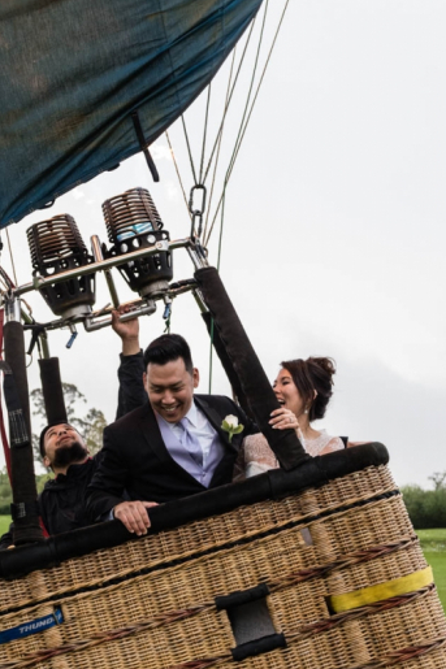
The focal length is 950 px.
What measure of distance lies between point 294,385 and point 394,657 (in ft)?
4.48

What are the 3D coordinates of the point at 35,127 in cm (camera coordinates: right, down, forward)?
(-89, -98, 443)

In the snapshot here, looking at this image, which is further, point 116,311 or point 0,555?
point 116,311

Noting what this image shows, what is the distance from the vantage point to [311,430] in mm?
3923

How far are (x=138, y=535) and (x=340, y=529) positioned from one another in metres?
0.57

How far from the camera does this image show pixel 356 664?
273 cm

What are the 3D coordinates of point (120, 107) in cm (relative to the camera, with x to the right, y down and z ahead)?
(-49, -109, 447)

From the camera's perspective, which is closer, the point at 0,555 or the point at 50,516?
the point at 0,555

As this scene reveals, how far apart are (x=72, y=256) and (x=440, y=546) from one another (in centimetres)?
1999

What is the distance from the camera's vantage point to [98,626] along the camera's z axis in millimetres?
2717

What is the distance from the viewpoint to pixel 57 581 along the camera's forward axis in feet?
8.97

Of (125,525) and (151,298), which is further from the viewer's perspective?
(151,298)

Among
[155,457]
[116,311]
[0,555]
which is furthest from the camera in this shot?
[116,311]

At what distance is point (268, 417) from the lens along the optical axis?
2896mm

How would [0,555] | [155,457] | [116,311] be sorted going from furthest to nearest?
[116,311] > [155,457] > [0,555]

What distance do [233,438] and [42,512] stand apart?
5.12 ft

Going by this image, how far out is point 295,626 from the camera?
8.99 feet

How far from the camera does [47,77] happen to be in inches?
170

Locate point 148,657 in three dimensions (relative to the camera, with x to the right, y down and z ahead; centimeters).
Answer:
(-21, 91, 273)

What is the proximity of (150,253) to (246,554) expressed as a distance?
1.33m

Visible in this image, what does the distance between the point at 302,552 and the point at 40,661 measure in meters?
0.80

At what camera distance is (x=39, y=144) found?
4484 mm

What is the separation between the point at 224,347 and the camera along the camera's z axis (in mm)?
3364
